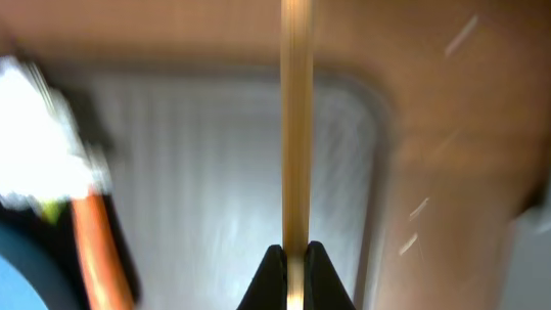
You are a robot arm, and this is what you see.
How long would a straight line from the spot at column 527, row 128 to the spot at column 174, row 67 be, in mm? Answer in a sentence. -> I'd say 252 mm.
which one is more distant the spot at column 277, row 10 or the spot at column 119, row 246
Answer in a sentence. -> The spot at column 119, row 246 is deeper.
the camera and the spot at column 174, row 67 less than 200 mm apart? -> No
